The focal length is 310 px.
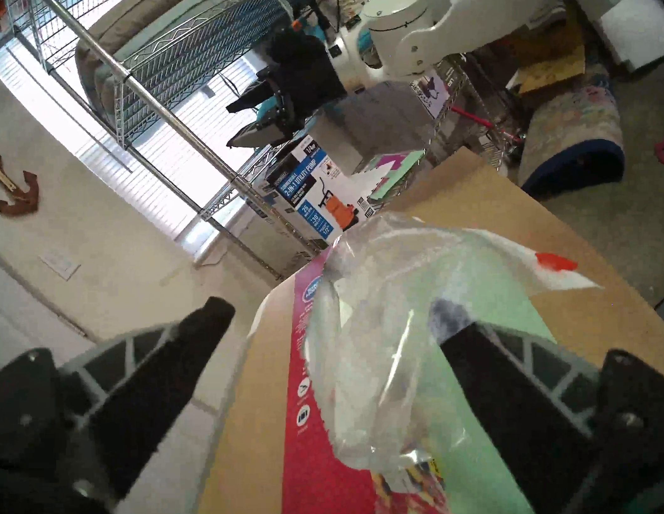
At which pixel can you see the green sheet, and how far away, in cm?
(472, 471), 17.5 cm

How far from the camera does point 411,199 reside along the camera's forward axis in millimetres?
489

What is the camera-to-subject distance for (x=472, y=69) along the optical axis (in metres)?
1.518

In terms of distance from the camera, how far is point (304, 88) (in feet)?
1.167

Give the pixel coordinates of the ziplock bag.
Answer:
(390,342)

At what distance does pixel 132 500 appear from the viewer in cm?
96.0

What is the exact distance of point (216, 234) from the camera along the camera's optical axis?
115.5 cm

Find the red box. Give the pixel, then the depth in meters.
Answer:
[304,417], 0.199 meters

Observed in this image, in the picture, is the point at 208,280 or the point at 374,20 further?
the point at 208,280

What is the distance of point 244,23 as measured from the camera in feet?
3.110

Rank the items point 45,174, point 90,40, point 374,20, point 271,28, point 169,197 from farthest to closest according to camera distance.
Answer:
point 271,28
point 169,197
point 45,174
point 90,40
point 374,20

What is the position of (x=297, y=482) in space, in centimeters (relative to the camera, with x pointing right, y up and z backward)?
(-1.9, -12.9, -16.5)

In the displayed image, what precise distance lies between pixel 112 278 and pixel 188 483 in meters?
0.856

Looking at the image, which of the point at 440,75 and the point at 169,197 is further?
the point at 440,75

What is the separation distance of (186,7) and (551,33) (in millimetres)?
1935

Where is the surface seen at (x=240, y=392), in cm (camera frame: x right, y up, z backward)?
(-13.7, -20.5, -45.1)

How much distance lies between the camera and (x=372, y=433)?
0.161 meters

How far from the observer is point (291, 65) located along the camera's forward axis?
347 mm

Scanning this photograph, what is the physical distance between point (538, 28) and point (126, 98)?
6.876ft

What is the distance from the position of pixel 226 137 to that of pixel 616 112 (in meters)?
1.804
